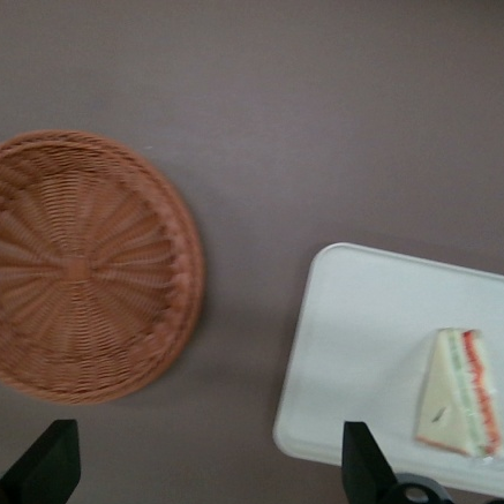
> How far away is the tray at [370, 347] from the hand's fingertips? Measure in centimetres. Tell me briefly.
40.2 cm from the fingertips.
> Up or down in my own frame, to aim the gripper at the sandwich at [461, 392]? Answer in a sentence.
In the gripper's frame, the vertical direction toward the sandwich at [461, 392] is down.
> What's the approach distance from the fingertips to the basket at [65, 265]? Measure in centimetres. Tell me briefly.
Something like 36.0 cm.
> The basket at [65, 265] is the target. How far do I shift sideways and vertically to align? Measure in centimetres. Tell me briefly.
Roughly 19.7 cm to the left and 1.3 cm up.
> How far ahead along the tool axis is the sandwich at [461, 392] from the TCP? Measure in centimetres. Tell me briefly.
29.7 cm more.
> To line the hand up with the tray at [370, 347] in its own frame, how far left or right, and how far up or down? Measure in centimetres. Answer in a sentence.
The in-plane displacement from the gripper axis to the tray at [370, 347] amounts to 16.0 cm to the right and 8.5 cm down.
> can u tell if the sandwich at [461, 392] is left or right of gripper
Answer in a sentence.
I'm going with right.
